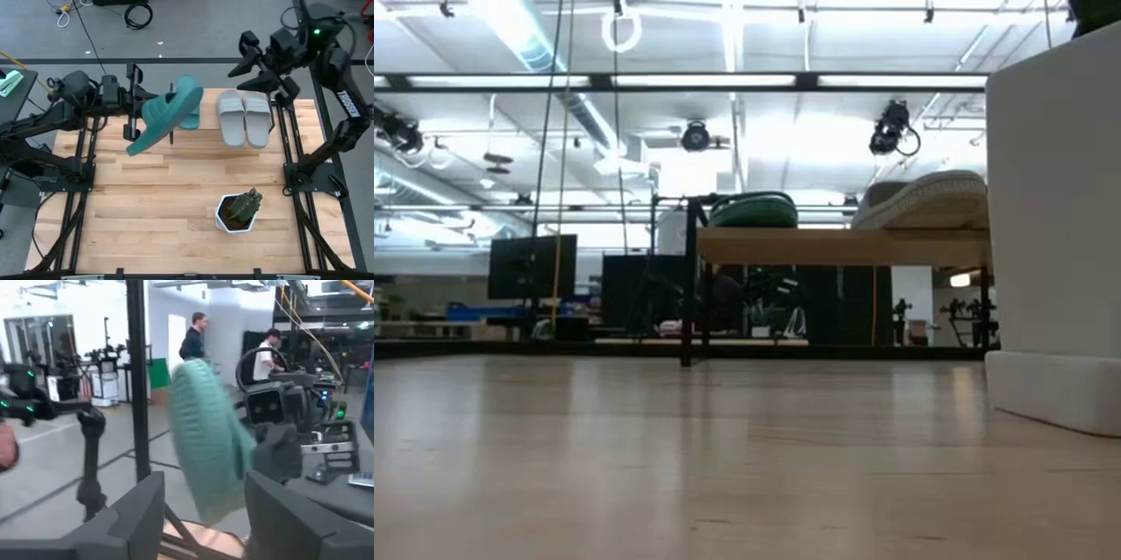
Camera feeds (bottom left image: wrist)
Tell me the along-axis distance from the gripper's tips to the held slide at (206, 439). (in cm)

12.3

Is the gripper's aim off the held slide at (206, 439) by no more than 5 centimeters? True or false?

True

